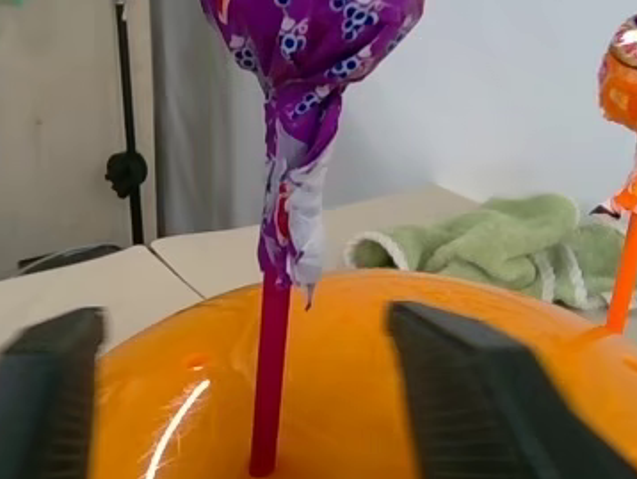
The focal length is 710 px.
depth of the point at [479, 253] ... 61.1 centimeters.
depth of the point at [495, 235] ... 62.5 centimeters.
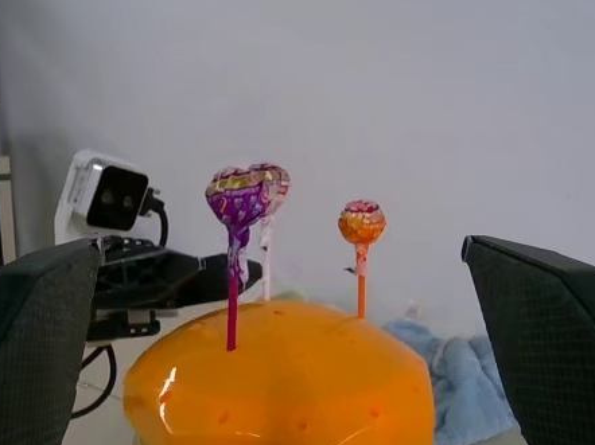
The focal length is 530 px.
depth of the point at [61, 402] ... 7.6 centimeters.
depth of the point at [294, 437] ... 17.9 centimeters.
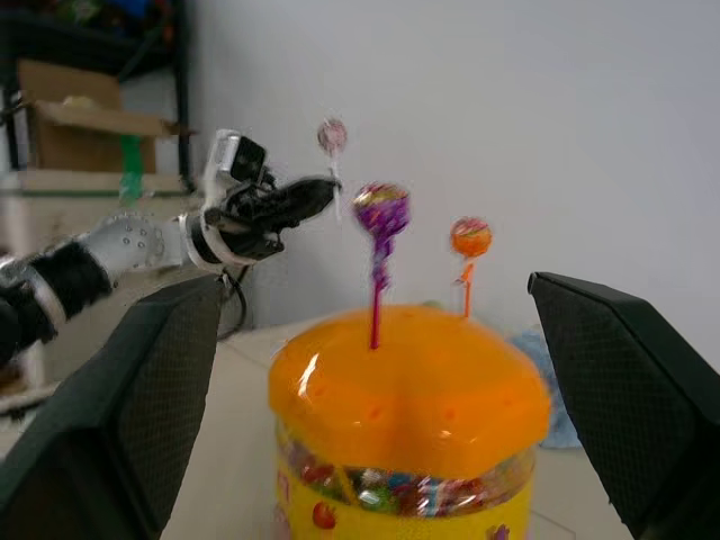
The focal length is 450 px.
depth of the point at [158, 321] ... 7.0 centimeters.
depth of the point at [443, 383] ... 18.8 centimeters.
